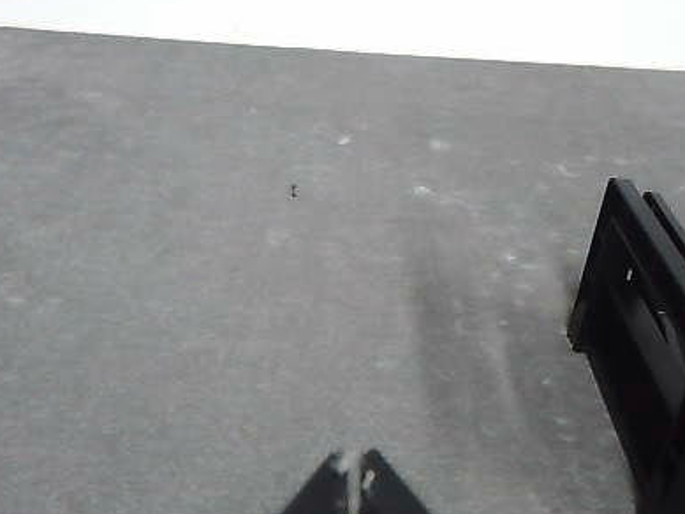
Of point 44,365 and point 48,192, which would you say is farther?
point 48,192

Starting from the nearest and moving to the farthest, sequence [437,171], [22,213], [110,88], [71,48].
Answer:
[22,213]
[437,171]
[110,88]
[71,48]

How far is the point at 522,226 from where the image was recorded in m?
0.452

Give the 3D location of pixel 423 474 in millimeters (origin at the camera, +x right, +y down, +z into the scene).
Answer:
(29, 78, 283)

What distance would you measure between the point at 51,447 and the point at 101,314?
0.083m

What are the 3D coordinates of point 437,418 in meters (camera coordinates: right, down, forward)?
(0.037, 0.063, 0.310)

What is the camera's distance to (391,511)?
9.9 cm

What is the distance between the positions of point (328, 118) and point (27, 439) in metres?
0.345

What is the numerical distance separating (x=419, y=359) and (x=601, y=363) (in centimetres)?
7.6

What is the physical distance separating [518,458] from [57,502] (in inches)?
6.39

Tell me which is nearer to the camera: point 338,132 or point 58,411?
point 58,411

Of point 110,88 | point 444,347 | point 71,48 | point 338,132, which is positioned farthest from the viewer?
point 71,48

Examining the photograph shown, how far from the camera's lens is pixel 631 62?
705 millimetres

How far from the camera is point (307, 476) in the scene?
0.280 m

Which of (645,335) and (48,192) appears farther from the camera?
(48,192)

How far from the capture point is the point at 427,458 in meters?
0.290

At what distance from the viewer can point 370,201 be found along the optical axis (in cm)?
46.7

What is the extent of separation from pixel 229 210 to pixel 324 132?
0.422ft

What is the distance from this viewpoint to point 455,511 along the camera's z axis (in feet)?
0.886

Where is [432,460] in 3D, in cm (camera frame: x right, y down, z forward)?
(3.3, 7.5, 29.0)

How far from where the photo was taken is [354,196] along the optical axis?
0.471 m

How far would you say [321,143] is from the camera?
0.535m

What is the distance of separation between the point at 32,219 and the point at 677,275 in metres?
0.321
